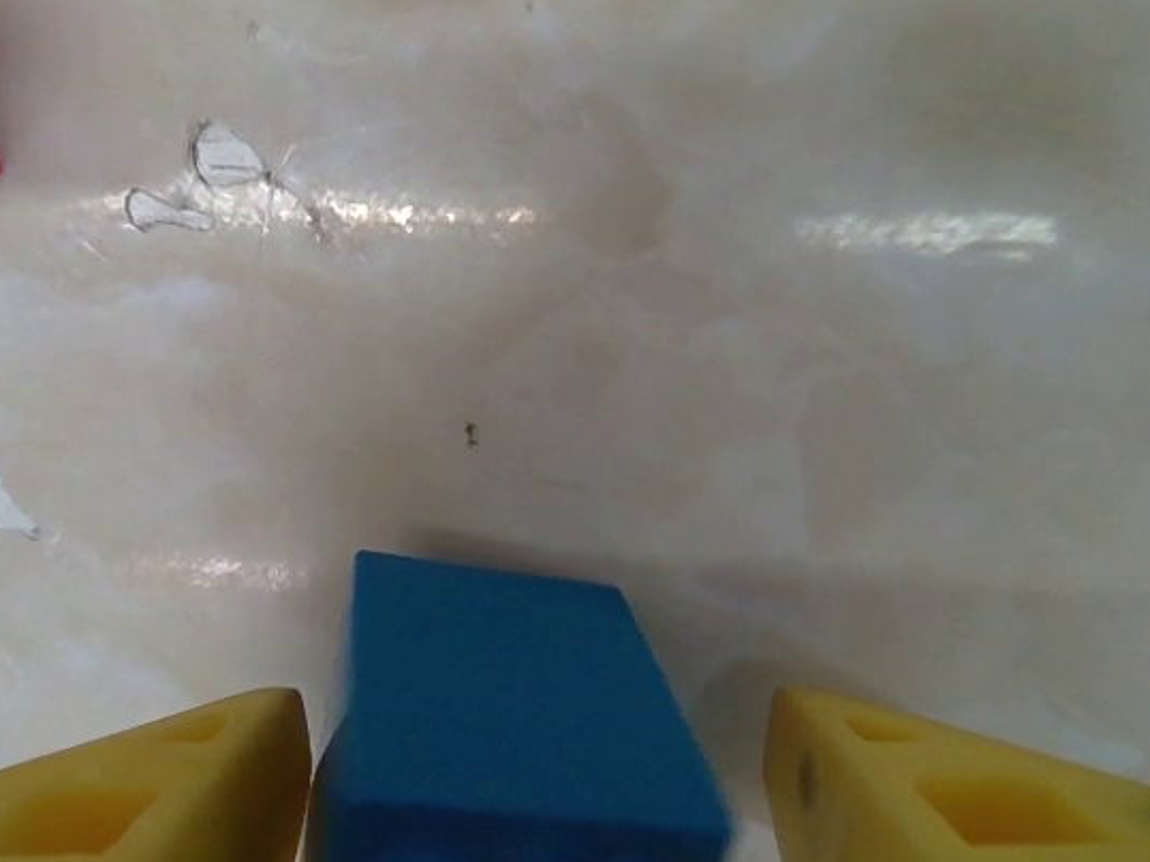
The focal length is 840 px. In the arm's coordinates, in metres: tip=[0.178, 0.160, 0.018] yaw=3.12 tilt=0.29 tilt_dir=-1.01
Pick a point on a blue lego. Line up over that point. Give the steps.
Blue lego: pixel (516, 762)
Going straight down, the gripper lands at: (538, 731)
Offset right in the picture ≈ 0.002 m
Offset up in the picture ≈ 0.011 m, after correcting for the viewing angle (in raw pixels, the point is below the landing spot)
Picture right, in the arm's axes = (cos(yaw), sin(yaw)) = (cos(3.12), sin(3.12)) = (-1.000, 0.022)
Picture up, in the arm's axes = (-sin(yaw), cos(yaw)) = (-0.022, -1.000)
Move = offset right · picture right + offset up · picture up = 0.002 · (-1.000, 0.022) + 0.011 · (-0.022, -1.000) = (-0.002, -0.011) m
New position = tip + move = (0.178, 0.160) + (-0.002, -0.011) = (0.176, 0.149) m
Distance to move = √((-0.002)² + (-0.011)²) = 0.011 m
Lined up before moving (within 0.02 m)? 0.011 < 0.02, so yes
